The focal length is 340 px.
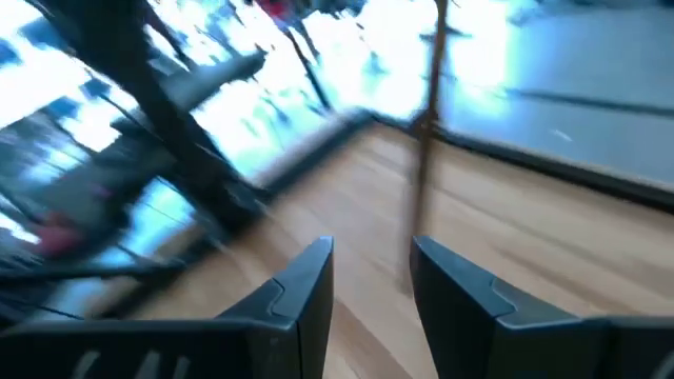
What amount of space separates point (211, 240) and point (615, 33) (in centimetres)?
277.9

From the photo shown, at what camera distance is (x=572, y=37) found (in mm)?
2363

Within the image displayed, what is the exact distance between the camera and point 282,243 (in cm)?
59.9

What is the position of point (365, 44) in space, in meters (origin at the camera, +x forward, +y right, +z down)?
(3.688, 0.272, -1.587)

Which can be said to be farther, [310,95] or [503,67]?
[310,95]

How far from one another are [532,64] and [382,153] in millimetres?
2192

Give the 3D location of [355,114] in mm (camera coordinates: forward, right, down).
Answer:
(817, 35, -184)

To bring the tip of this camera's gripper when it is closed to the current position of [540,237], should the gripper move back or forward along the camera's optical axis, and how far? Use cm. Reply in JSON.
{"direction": "forward", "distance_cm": 30.2}

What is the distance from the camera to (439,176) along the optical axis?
1.850 feet

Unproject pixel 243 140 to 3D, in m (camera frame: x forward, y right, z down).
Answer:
(3.005, -0.854, -0.446)

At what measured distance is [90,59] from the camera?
1.286 feet

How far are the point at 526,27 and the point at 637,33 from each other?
79.0 cm

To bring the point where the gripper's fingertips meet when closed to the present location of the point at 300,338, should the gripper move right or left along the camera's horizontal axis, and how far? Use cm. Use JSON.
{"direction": "left", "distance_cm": 1.8}

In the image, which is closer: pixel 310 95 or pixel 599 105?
pixel 599 105

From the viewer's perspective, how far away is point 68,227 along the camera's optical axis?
1.673m

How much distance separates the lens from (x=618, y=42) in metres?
2.109

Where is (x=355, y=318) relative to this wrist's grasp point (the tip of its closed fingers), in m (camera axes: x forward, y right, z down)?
(0.325, 0.008, 0.144)

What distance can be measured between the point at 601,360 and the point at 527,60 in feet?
9.259

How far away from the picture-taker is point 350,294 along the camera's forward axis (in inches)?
18.33

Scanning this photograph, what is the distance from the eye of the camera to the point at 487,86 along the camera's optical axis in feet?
7.690

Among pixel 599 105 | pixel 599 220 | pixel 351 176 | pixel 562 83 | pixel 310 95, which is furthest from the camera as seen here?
pixel 310 95

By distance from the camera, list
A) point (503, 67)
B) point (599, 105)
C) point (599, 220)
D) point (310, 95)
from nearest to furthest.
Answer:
point (599, 220) → point (599, 105) → point (503, 67) → point (310, 95)

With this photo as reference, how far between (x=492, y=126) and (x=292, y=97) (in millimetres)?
1938

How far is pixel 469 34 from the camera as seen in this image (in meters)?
3.078

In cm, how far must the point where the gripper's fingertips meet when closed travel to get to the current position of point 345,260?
41.3

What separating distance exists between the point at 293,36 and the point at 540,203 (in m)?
2.932

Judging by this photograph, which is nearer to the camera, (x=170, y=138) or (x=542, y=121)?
(x=170, y=138)
